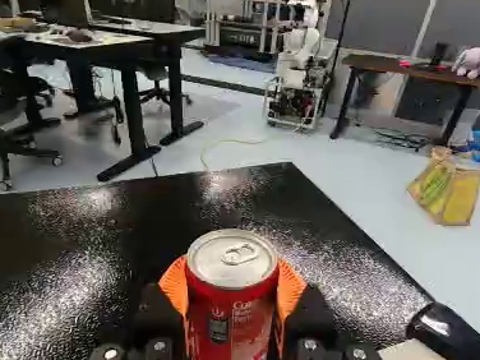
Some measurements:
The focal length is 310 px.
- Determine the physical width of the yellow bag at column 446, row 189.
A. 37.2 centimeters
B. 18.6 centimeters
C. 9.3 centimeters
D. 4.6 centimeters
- A.
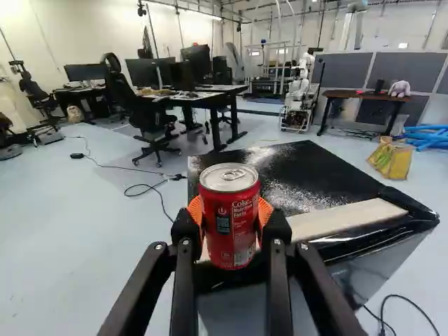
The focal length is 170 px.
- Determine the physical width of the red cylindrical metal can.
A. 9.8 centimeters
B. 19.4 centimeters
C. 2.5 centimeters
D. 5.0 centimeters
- D.
